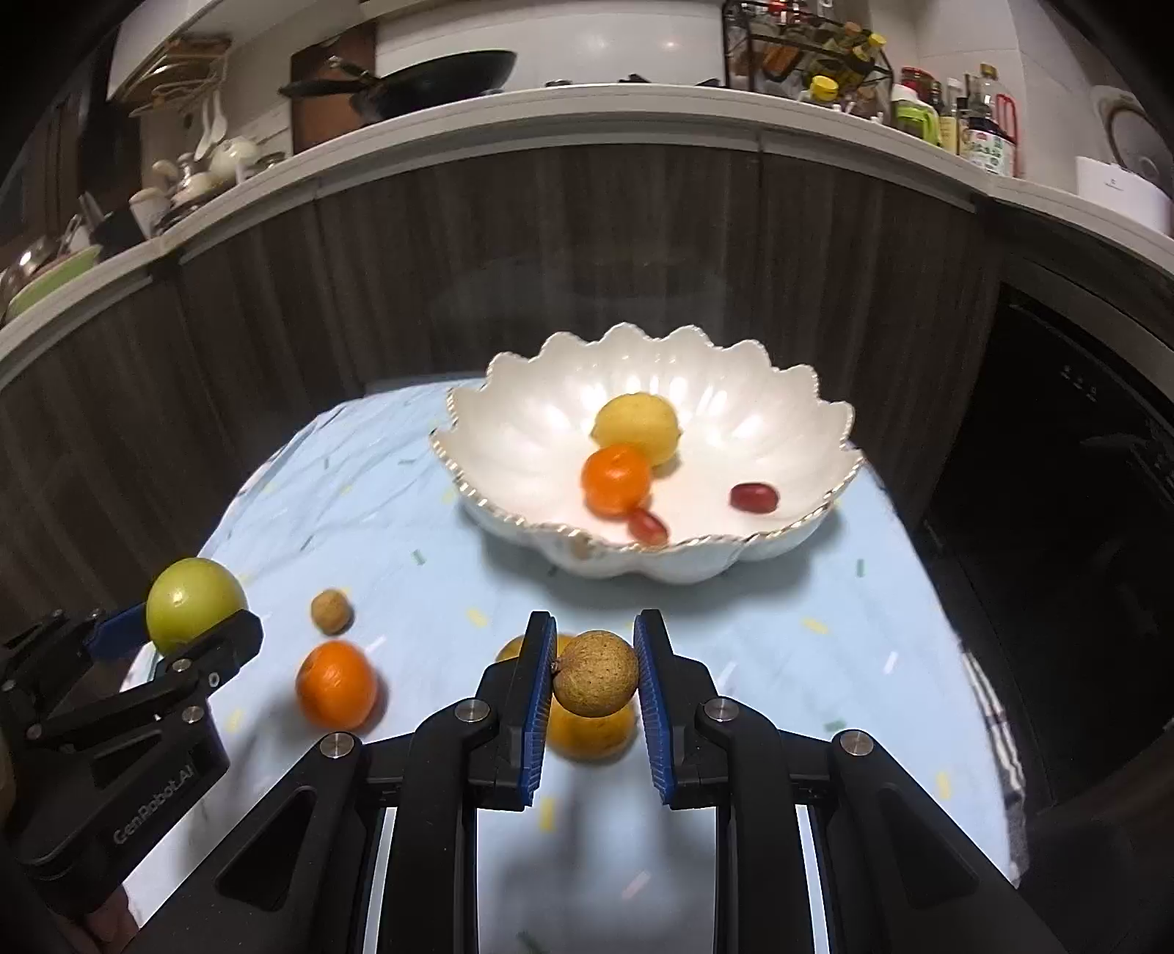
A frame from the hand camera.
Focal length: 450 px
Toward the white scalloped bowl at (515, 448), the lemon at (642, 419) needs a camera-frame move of 4 inches to the left, 1 inch down and 2 inches forward.
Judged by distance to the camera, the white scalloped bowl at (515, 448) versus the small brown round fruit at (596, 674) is farther.
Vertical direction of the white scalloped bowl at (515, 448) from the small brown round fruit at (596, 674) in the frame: up
